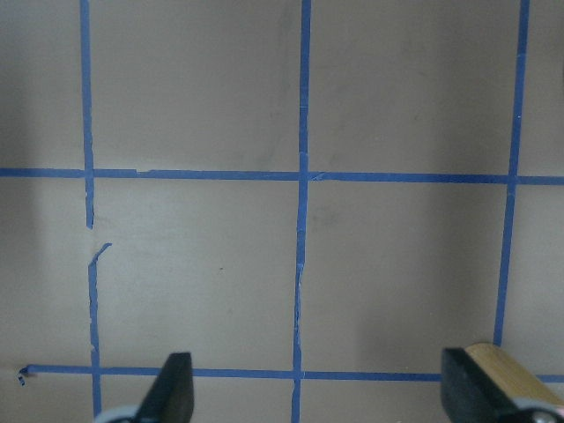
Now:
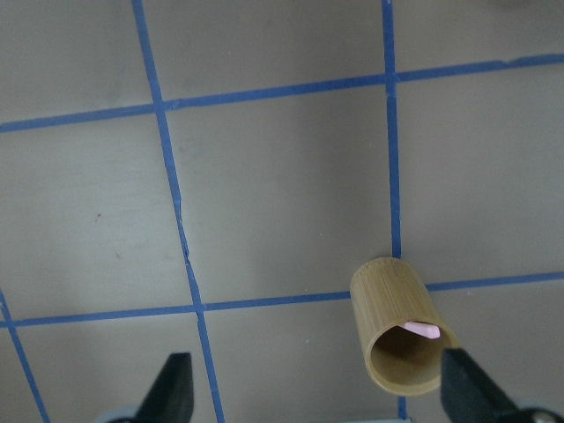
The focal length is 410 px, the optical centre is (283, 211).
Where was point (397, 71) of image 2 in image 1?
[518, 175]
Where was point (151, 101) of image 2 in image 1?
[297, 170]
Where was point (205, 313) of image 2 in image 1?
[302, 381]
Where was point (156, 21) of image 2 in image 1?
[318, 104]
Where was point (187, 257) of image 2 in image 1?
[297, 321]
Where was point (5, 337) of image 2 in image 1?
[86, 384]
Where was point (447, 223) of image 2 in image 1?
[547, 316]
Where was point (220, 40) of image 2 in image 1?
[371, 127]
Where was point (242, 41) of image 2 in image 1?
[390, 132]
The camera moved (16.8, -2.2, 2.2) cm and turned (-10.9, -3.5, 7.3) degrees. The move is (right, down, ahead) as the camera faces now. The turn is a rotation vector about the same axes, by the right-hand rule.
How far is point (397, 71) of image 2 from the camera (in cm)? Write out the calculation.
Same point in image 1: (518, 175)
Lens distortion: small
With the camera's turn undone = (518, 175) rotated by (10.9, 3.5, -7.3) degrees = (552, 57)
Shift in x = 552 - 397 = 155 px
Pixels from centre = 552 - 283 = 269 px
Depth = (focal length · move right - pixels from centre · move ahead) / shift = (410 · 16.8 - 269 · 2.2) / 155 = (6888 - 591.8) / 155 = 6296.2 / 155 = 40.6 cm
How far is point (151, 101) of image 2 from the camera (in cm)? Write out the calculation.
Same point in image 1: (297, 170)
Lens distortion: small
With the camera's turn undone = (297, 170) rotated by (10.9, 3.5, -7.3) degrees = (313, 85)
Shift in x = 313 - 151 = 162 px
Pixels from centre = 313 - 283 = 30 px
Depth = (focal length · move right - pixels from centre · move ahead) / shift = (410 · 16.8 - 30 · 2.2) / 162 = (6888 - 66) / 162 = 6822 / 162 = 42.1 cm
